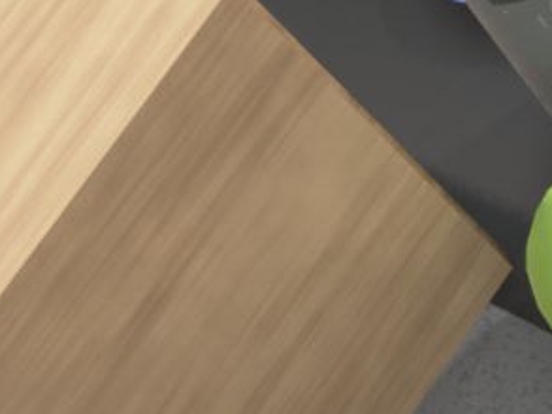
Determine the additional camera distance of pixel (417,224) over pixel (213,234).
5.5 cm.

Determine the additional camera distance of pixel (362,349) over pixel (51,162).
8.1 cm.

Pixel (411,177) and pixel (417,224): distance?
~2.1 cm

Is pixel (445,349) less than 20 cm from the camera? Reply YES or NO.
NO

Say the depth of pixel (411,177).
Depth: 34.3 cm.

